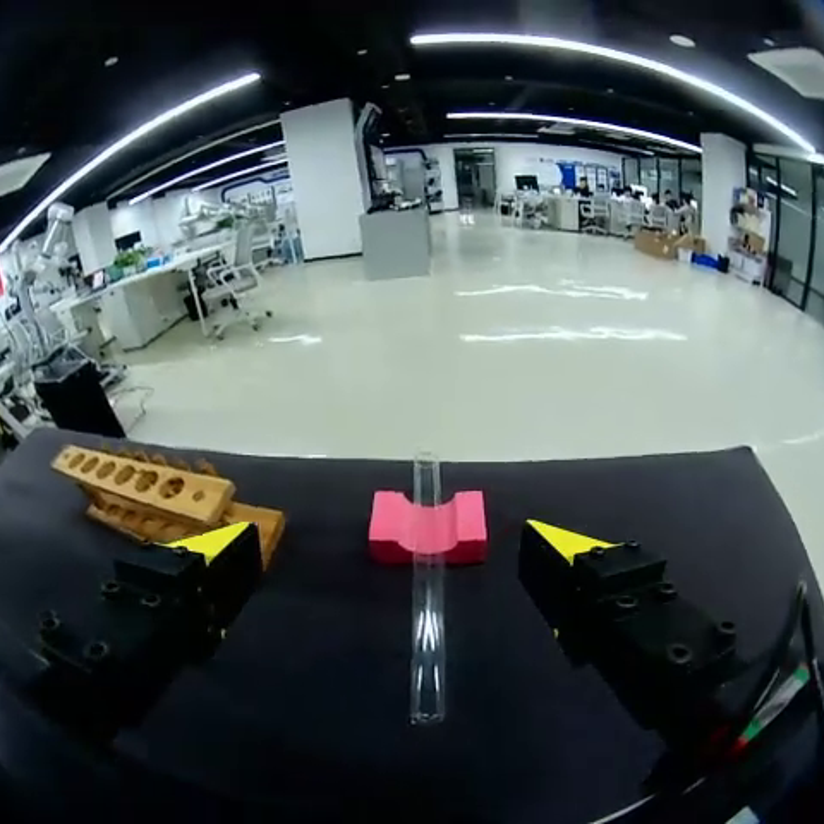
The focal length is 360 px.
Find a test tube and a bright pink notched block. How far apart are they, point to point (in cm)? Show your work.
Test tube: at (428, 584), depth ≈ 23.2 cm
Bright pink notched block: at (450, 531), depth ≈ 23.9 cm
Offset in the image plane ≈ 4.2 cm
Depth offset = 23.9 - 23.2 = 0.7 cm
Distance = √(offset in the image plane² + depth offset²) = √(4.2² + 0.7²) = 4.3 cm
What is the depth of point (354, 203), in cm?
442.9
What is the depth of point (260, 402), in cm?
196.4
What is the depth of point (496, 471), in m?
0.319
